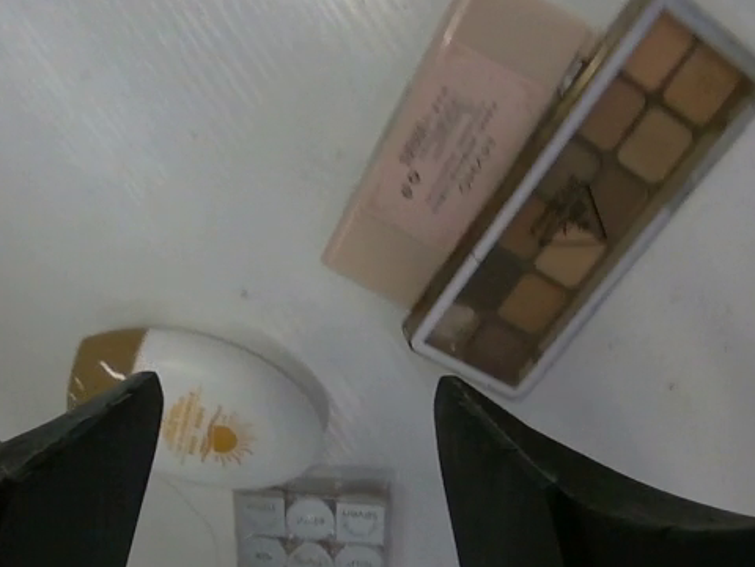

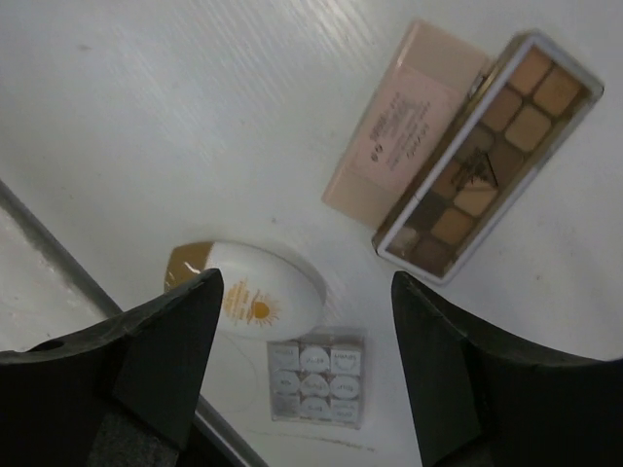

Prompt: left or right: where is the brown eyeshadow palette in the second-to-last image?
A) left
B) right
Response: B)

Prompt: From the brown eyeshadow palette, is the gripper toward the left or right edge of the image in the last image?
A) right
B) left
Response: B)

